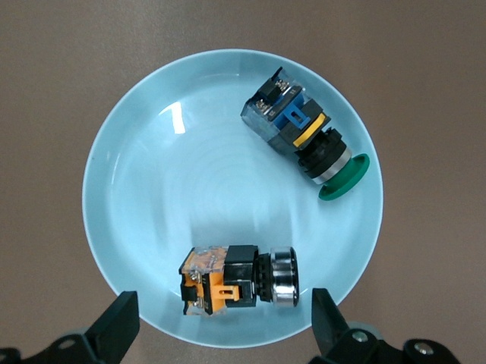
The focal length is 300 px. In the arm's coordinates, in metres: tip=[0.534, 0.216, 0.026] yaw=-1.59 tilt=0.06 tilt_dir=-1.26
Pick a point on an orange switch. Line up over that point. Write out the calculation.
Orange switch: pixel (228, 280)
Spot straight below the gripper: (226, 295)
Error right in the picture ~ 0.001 m
Error up in the picture ~ 0.008 m
Picture right, in the arm's axes = (cos(yaw), sin(yaw)) = (cos(-1.59), sin(-1.59)) = (-0.019, -1.000)
Picture up, in the arm's axes = (-sin(yaw), cos(yaw)) = (1.000, -0.019)
Move = error right * picture right + error up * picture up = 0.001 * (-0.019, -1.000) + 0.008 * (1.000, -0.019) = (0.008, -0.001) m
New position = tip + move = (0.534, 0.216) + (0.008, -0.001) = (0.542, 0.215) m
Distance to move = sqrt(0.008**2 + (-0.001)**2) = 0.008 m
Lined up to begin with (within 0.02 m)? 0.008 < 0.02, so yes
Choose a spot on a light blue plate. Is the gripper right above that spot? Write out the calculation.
Light blue plate: pixel (168, 189)
Spot straight below the gripper: (226, 295)
Error right in the picture ~ -0.037 m
Error up in the picture ~ 0.057 m
Picture right, in the arm's axes = (cos(yaw), sin(yaw)) = (cos(-1.59), sin(-1.59)) = (-0.019, -1.000)
Picture up, in the arm's axes = (-sin(yaw), cos(yaw)) = (1.000, -0.019)
Move = error right * picture right + error up * picture up = -0.037 * (-0.019, -1.000) + 0.057 * (1.000, -0.019) = (0.058, 0.036) m
New position = tip + move = (0.534, 0.216) + (0.058, 0.036) = (0.592, 0.252) m
Distance to move = sqrt(0.058**2 + 0.036**2) = 0.068 m
Lined up (within 0.02 m)? 0.068 >= 0.02, so no
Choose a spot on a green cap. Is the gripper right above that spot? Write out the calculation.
Green cap: pixel (345, 178)
Spot straight below the gripper: (226, 295)
Error right in the picture ~ 0.072 m
Error up in the picture ~ 0.063 m
Picture right, in the arm's axes = (cos(yaw), sin(yaw)) = (cos(-1.59), sin(-1.59)) = (-0.019, -1.000)
Picture up, in the arm's axes = (-sin(yaw), cos(yaw)) = (1.000, -0.019)
Move = error right * picture right + error up * picture up = 0.072 * (-0.019, -1.000) + 0.063 * (1.000, -0.019) = (0.062, -0.073) m
New position = tip + move = (0.534, 0.216) + (0.062, -0.073) = (0.596, 0.143) m
Distance to move = sqrt(0.062**2 + (-0.073)**2) = 0.096 m
Lined up (within 0.02 m)? 0.096 >= 0.02, so no
